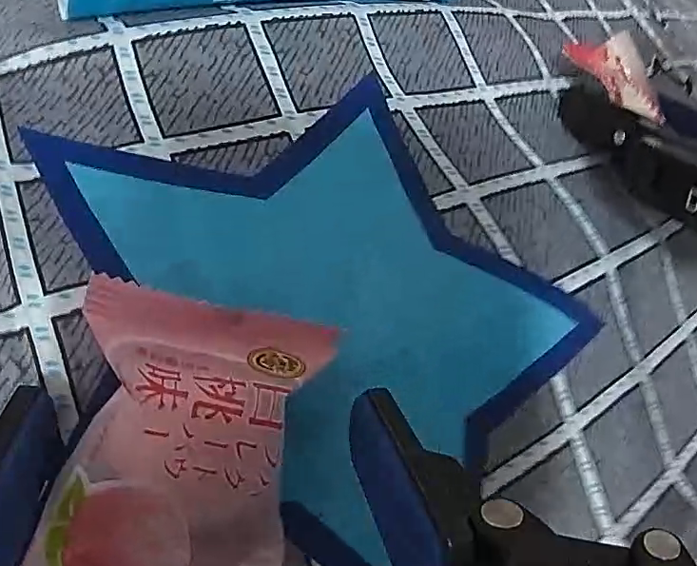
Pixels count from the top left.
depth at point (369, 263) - 15 cm
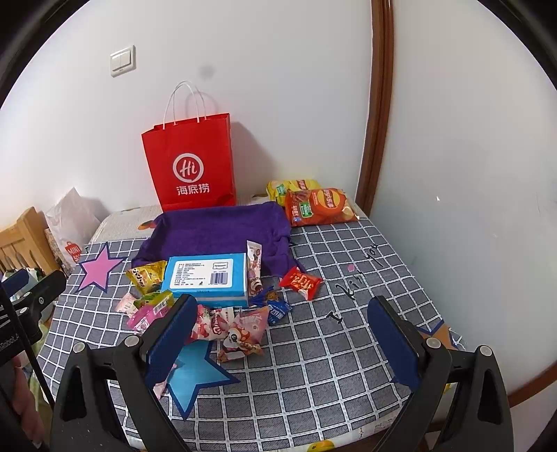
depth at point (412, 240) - 58 cm
